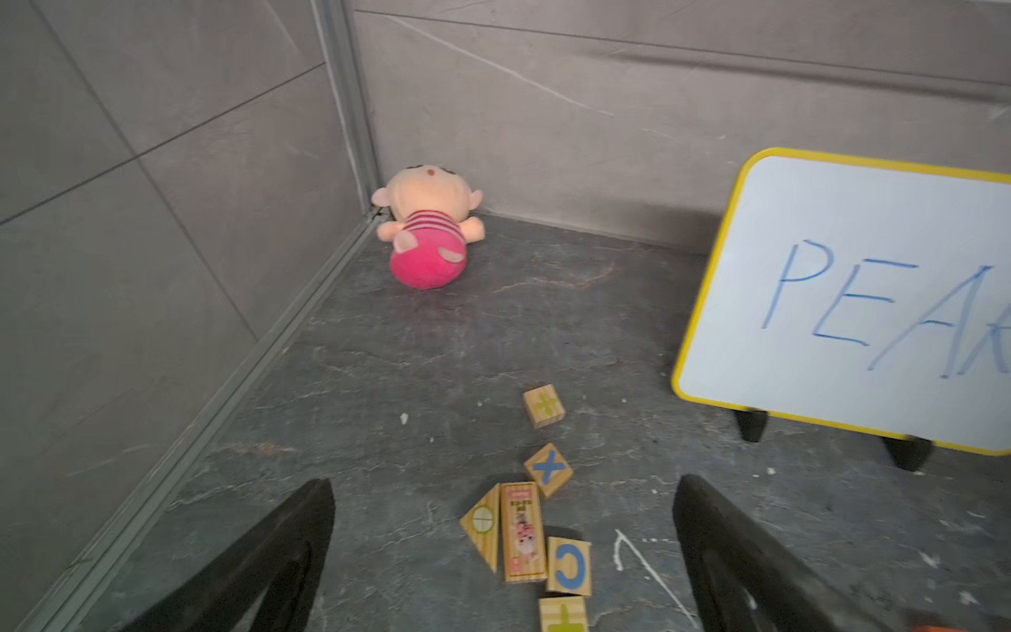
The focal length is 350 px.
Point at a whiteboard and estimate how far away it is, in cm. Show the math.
Location: (851, 317)
Opposite edges: (840, 426), (873, 159)
Size in the image = √((873 - 840)² + (426 - 159)²) = 269 px
Actual size ≈ 21.8 cm
Depth = focal length × actual size / size in the image = 350 × 21.8 / 269 = 28.4 cm
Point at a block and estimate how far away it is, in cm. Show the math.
Location: (524, 558)
Opposite edges: (502, 533), (542, 530)
Size in the image = √((542 - 502)² + (533 - 530)²) = 40 px
Actual size ≈ 3.0 cm
Depth = focal length × actual size / size in the image = 350 × 3.0 / 40 = 26.2 cm
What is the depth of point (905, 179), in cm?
25.3
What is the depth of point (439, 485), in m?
0.293
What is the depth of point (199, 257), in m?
0.344
